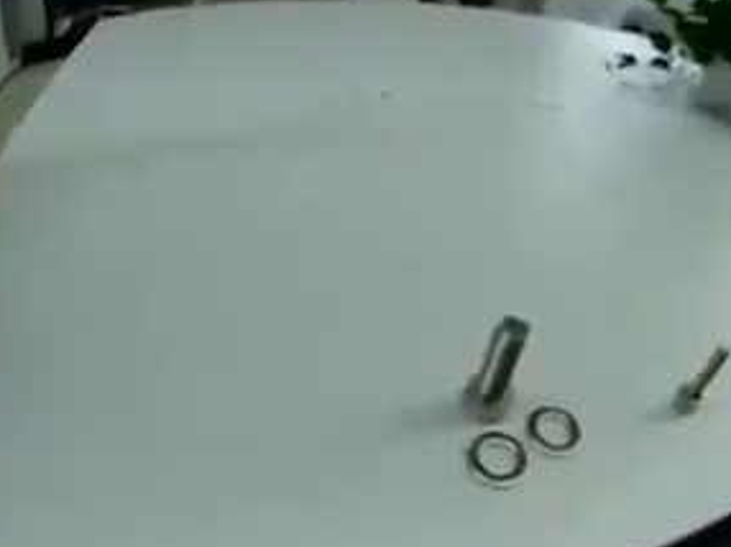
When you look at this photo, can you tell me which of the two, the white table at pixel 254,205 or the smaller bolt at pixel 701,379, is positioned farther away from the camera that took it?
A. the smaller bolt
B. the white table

B.

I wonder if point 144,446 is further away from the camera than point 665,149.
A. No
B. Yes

A.

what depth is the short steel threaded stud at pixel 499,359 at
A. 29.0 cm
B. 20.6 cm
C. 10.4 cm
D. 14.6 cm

A.

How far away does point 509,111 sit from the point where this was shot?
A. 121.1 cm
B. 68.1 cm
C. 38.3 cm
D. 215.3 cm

B.

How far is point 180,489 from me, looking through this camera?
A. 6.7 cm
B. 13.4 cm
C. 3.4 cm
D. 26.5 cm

D.

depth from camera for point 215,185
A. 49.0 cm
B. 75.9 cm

A.

